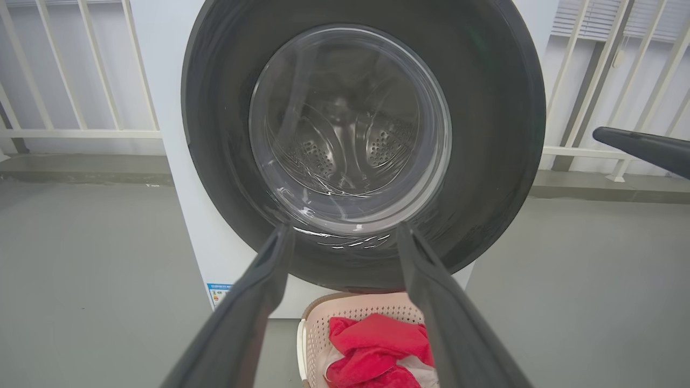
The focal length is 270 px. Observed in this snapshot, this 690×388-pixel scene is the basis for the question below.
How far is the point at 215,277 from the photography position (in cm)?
54.3

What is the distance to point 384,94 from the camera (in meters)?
0.408

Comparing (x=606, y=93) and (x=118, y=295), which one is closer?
(x=118, y=295)

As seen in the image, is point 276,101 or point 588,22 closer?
point 276,101

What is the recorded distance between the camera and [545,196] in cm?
132.6

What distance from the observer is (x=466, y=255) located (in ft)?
1.281

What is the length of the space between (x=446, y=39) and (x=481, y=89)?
7.9cm

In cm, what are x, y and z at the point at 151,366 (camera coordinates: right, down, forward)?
(-39.7, 36.6, 51.6)

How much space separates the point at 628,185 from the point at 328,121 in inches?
67.34

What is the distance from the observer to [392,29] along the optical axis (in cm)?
34.0

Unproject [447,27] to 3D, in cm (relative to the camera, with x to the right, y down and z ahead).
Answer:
(12.7, -19.9, 32.0)

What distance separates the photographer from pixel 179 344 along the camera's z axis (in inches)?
21.79

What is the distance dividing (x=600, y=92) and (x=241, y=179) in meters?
1.681

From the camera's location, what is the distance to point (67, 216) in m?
0.962

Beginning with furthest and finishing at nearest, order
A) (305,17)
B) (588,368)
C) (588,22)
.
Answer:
(588,22) > (588,368) > (305,17)

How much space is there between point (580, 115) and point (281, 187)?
156.5 cm

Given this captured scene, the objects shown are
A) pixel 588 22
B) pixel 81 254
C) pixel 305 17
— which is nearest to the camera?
pixel 305 17

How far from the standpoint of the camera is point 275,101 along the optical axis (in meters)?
0.406

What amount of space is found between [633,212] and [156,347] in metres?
1.930

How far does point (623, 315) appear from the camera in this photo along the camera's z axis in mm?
661

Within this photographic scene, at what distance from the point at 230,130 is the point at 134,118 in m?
1.157

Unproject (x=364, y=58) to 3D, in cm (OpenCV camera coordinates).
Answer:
(2.8, -18.7, 37.7)

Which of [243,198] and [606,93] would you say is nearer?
[243,198]
